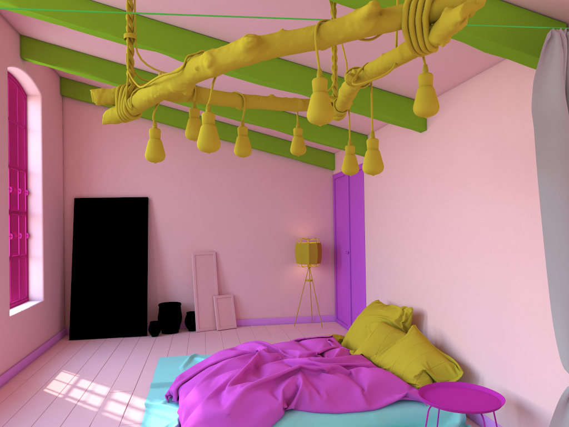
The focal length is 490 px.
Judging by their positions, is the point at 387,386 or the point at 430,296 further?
the point at 430,296

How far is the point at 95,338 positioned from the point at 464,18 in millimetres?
7315

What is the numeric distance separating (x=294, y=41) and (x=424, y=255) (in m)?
3.72

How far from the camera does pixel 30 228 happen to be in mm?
6890

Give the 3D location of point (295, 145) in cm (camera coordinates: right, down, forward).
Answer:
(7, -46, 304)

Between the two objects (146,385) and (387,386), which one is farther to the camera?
(146,385)

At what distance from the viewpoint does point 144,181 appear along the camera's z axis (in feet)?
26.8

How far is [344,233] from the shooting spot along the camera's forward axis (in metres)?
8.08

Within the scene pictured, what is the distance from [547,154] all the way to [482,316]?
68.5 inches

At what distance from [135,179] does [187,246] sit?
1387mm

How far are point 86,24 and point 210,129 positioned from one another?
317 cm

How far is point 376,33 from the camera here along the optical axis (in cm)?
182

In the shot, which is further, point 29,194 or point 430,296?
point 29,194

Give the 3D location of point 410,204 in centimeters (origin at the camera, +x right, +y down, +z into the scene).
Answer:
(140, -16, 547)

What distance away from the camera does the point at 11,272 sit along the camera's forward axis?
6.34m

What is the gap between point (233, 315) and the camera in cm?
822

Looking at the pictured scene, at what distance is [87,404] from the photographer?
15.7 ft

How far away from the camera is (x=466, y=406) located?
342 cm

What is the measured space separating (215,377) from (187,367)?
155 cm

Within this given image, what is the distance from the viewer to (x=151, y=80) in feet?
7.46

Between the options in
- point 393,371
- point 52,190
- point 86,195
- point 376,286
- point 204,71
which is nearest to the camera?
point 204,71

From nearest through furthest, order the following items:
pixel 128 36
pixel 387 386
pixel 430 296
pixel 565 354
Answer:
pixel 128 36 < pixel 565 354 < pixel 387 386 < pixel 430 296

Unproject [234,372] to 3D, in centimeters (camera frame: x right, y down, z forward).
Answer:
(-45, 137, 440)
